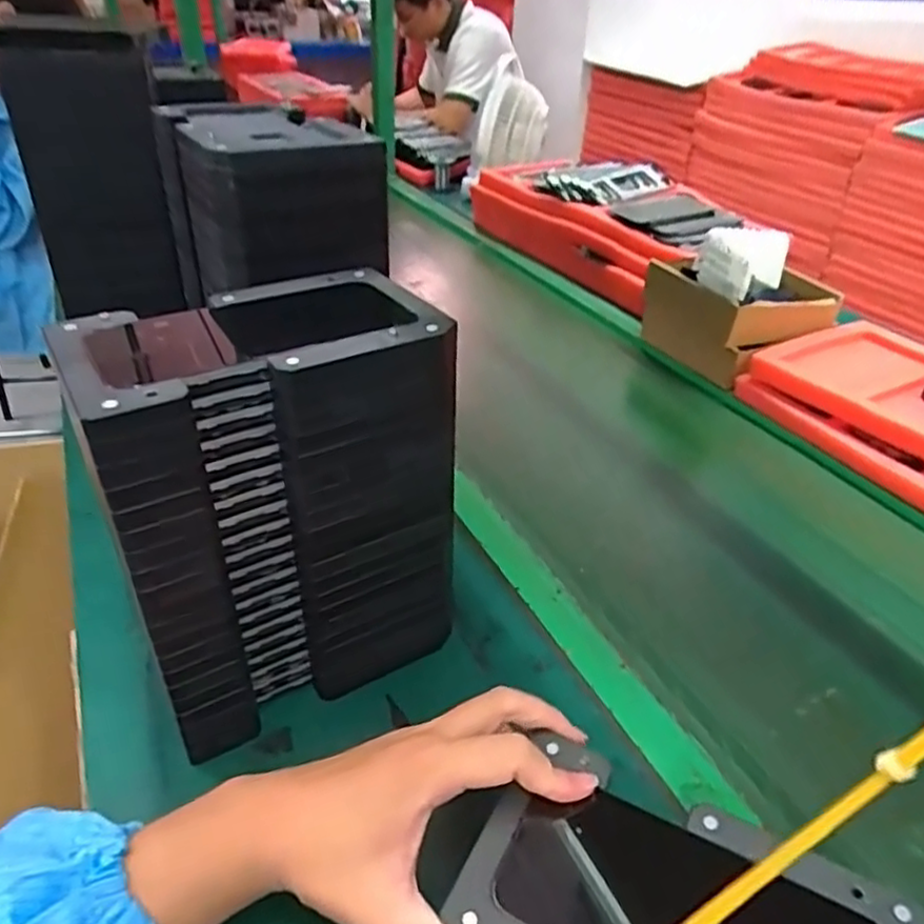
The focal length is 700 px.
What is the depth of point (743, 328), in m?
0.836
